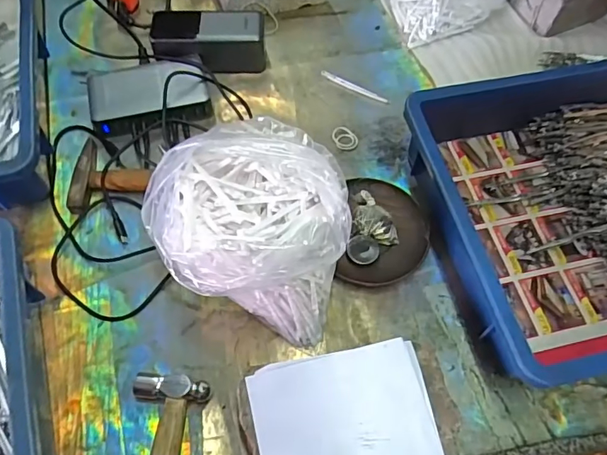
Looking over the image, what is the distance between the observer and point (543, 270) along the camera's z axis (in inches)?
18.08

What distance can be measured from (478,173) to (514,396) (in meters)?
0.227

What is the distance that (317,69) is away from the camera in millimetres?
587

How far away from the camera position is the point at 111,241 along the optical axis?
0.468 m

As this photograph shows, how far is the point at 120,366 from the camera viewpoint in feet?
1.364

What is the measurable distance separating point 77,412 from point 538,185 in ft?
1.601

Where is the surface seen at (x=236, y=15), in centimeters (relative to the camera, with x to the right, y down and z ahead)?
(-7.8, -24.4, 55.0)

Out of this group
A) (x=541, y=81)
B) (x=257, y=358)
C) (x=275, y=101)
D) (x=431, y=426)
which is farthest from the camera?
(x=275, y=101)

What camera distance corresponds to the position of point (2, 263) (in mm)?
379

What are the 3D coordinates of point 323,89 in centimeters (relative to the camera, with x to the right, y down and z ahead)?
(2.4, -16.5, 57.1)

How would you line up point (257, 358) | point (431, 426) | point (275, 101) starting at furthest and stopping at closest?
point (275, 101) > point (257, 358) > point (431, 426)

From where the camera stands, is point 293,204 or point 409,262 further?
point 409,262

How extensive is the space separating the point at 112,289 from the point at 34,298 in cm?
6.4

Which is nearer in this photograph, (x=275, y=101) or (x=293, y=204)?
(x=293, y=204)

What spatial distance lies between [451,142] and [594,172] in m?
0.144

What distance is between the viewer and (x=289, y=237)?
0.354m

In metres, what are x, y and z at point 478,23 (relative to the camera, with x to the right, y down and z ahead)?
(0.227, -0.264, 0.618)

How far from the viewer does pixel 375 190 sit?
49.0 cm

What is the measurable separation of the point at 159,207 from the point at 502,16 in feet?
1.715

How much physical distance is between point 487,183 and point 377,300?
7.09 inches

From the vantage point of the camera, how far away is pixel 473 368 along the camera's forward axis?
0.421 m

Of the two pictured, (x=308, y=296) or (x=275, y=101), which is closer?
(x=308, y=296)

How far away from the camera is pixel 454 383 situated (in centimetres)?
41.5
